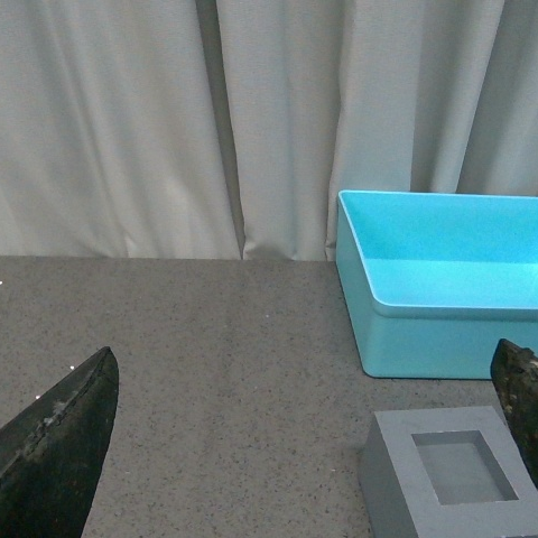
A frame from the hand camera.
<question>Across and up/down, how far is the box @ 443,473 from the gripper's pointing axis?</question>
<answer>right by 0.115 meters; down by 0.197 meters</answer>
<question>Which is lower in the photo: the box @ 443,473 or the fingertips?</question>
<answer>the box @ 443,473</answer>
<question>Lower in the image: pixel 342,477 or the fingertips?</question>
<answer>pixel 342,477</answer>
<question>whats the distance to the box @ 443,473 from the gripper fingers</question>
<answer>0.254 meters</answer>
